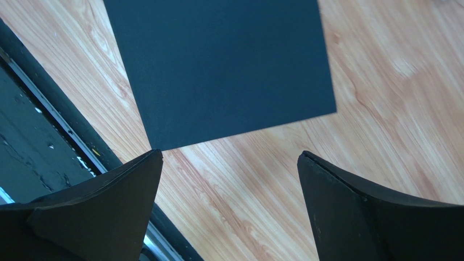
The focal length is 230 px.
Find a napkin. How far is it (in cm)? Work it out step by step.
Location: (217, 65)
Edges: (128, 76), (323, 33)
Span in the image = sqrt((323 - 128)**2 + (76 - 33)**2) = 200 px
True span ~ 19.9 cm
Distance from the camera = focal length * true span / span in the image = 230 * 19.9 / 200 = 22.9 cm
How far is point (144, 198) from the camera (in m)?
0.12
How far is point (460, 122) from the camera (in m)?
0.22
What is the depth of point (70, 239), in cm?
6.7
